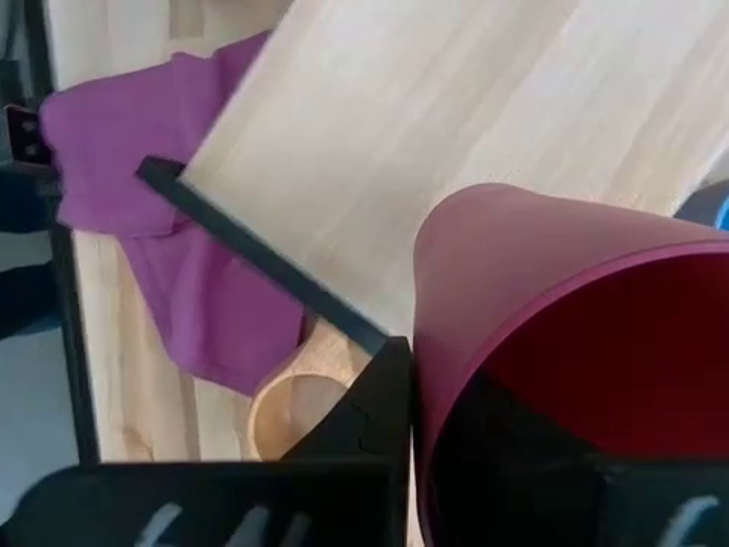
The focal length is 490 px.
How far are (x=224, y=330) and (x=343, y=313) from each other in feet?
0.70

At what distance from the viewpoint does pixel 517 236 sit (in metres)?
0.10

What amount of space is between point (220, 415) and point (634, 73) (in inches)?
14.74

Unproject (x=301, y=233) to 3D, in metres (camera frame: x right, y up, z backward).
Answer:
(-0.031, 0.020, -0.241)

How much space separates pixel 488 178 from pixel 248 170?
0.12 meters

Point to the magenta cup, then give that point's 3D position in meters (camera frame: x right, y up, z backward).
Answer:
(608, 350), at (0.067, -0.021, -0.134)

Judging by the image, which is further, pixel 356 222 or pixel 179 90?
pixel 179 90

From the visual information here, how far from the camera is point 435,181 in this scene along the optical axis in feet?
0.76

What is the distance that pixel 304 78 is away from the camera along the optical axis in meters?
0.23

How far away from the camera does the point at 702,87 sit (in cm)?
20.9

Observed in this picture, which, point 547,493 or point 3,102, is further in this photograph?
point 3,102

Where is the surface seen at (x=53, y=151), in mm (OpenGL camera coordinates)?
(-248, 98, -395)

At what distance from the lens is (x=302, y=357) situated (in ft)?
1.10

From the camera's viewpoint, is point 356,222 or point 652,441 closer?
point 652,441

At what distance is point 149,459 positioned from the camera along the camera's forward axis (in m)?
0.45

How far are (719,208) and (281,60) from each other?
9.31 inches

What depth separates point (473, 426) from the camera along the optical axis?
0.223 feet

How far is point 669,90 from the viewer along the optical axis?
211mm
